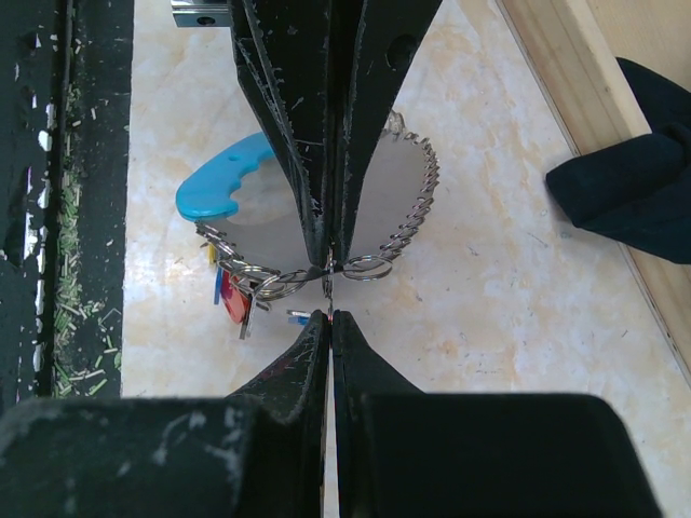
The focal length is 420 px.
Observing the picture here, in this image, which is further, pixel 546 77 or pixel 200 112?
pixel 546 77

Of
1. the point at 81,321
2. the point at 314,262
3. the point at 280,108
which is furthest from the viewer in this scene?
the point at 81,321

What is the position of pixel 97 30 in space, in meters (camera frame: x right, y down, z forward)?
(-0.161, -0.151, 0.272)

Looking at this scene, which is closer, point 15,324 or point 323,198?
point 323,198

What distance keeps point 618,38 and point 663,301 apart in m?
0.218

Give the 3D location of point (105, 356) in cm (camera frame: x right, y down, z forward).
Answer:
(-14.7, 5.8, 25.7)

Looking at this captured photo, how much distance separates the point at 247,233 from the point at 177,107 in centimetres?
13.6

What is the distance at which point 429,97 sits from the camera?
30.7 cm

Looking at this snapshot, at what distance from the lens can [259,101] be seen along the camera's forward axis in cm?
15.2

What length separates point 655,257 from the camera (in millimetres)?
309

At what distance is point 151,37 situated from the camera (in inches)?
10.45

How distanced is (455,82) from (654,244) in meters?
0.178

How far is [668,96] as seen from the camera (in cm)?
33.9

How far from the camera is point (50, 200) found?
246 millimetres

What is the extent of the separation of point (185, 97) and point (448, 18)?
203 mm

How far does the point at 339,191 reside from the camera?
0.133 m

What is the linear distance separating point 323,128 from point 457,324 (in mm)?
215

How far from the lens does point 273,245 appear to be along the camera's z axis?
6.95 inches

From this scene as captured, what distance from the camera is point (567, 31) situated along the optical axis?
0.288 meters

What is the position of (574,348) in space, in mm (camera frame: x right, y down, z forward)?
(173, 64, 316)

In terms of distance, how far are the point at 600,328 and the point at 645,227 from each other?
0.090 meters

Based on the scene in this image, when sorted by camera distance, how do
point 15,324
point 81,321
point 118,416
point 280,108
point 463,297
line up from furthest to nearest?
point 463,297, point 81,321, point 15,324, point 280,108, point 118,416

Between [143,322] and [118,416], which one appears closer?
[118,416]
